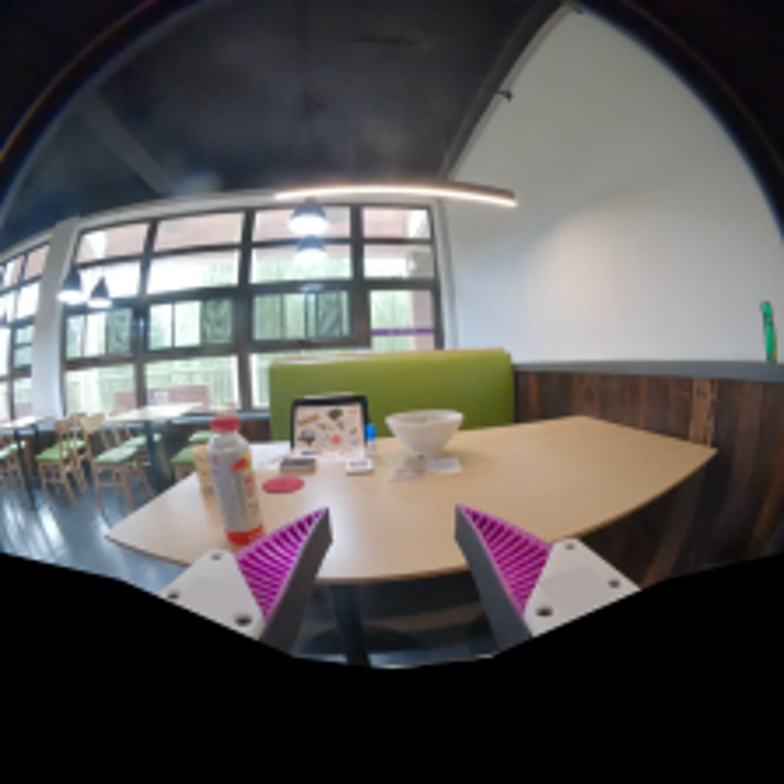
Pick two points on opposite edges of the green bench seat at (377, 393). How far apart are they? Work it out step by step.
Physical span: about 127.6 cm
Endpoints: (269, 397), (511, 389)
Span in the image = sqrt((511 - 269)^2 + (397 - 389)^2) = 242 px
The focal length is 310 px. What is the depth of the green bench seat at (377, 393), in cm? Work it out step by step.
Distance from the camera = focal length * physical span / span in the image = 310 * 127.6 / 242 = 163.5 cm
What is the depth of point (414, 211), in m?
3.371
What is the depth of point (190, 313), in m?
2.792
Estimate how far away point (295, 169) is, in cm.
258.6
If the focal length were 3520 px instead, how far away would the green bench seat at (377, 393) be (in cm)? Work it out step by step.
Distance from the camera = focal length * physical span / span in the image = 3520 * 127.6 / 242 = 1856.0 cm
